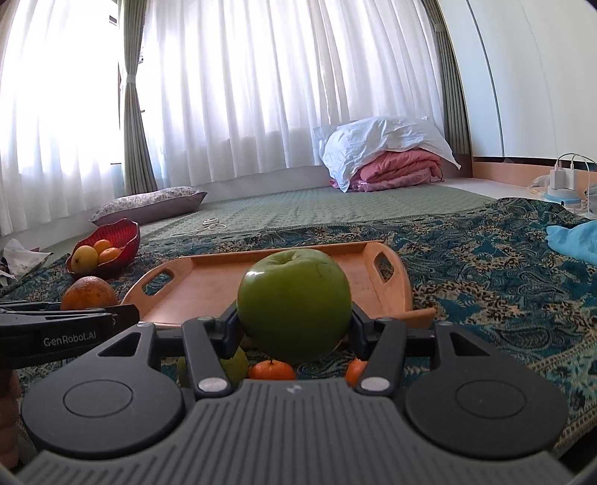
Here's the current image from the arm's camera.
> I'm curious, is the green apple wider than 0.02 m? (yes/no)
yes
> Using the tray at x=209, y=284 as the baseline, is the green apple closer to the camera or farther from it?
closer
